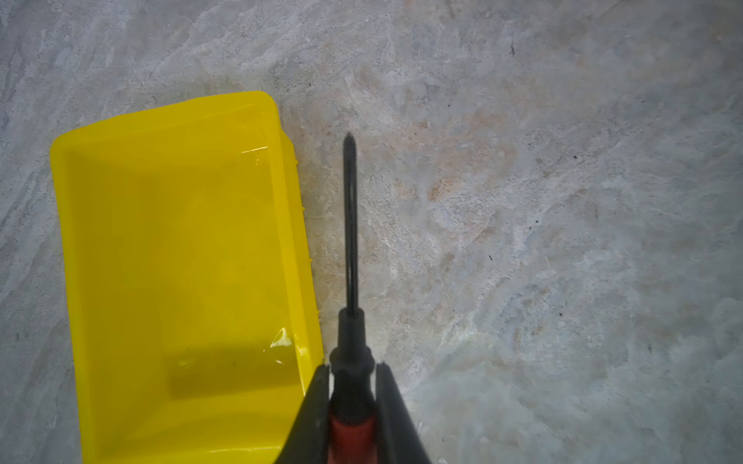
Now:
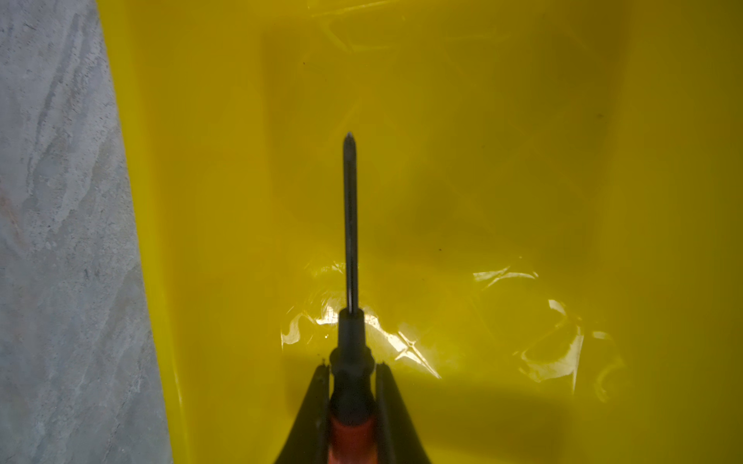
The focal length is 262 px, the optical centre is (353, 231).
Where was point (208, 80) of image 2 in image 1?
[106, 204]
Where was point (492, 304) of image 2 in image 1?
[272, 291]
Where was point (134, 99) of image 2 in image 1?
[68, 218]
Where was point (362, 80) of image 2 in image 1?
[194, 192]
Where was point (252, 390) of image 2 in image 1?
[136, 371]
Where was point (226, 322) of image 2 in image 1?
[114, 321]
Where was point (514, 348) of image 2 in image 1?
[287, 312]
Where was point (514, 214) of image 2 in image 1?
[272, 244]
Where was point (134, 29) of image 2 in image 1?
[70, 193]
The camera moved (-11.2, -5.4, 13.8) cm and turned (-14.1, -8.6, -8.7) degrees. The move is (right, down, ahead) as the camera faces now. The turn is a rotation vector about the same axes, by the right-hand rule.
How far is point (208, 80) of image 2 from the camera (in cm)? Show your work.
In image 1: (106, 204)
Lens distortion: small, but non-square pixels can throw off triangulation
Depth ≈ 10.1 cm
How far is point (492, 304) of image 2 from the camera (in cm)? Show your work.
In image 1: (272, 291)
Lens distortion: small
With the camera's turn undone = (272, 291) rotated by (14.1, 8.6, 8.7) degrees = (312, 215)
Disparity in x = 312 − 492 = -180 px
Pixels from centre = 312 − 353 = -41 px
Depth = (focal length × move right − pixels from centre × move ahead) / disparity = (262 × (-11.2) − (-41) × 13.8) / (-180) = (-2934.4 − (-565.8)) / (-180) = -2368.6 / (-180) = 13.2 cm
